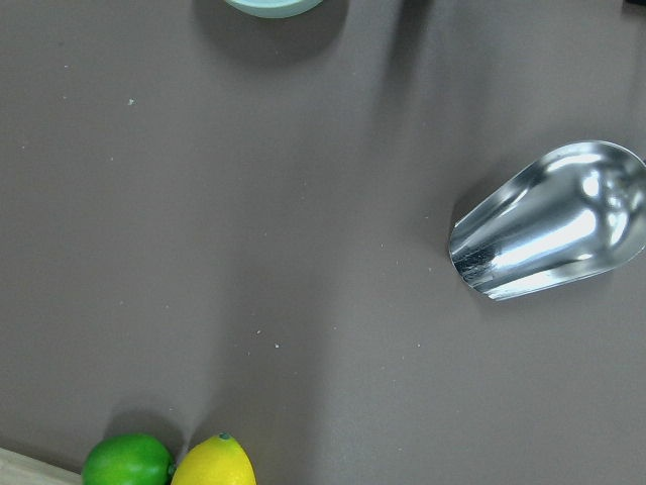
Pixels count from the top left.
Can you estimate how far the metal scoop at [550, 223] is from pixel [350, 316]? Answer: about 16.9 cm
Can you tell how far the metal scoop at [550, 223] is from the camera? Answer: about 34.8 cm
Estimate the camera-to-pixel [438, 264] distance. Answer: about 37.8 cm
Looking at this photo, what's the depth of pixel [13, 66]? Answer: about 41.5 cm
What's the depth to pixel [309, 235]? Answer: about 38.8 cm
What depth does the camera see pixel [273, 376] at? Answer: about 38.9 cm
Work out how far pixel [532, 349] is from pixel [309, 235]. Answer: about 20.0 cm
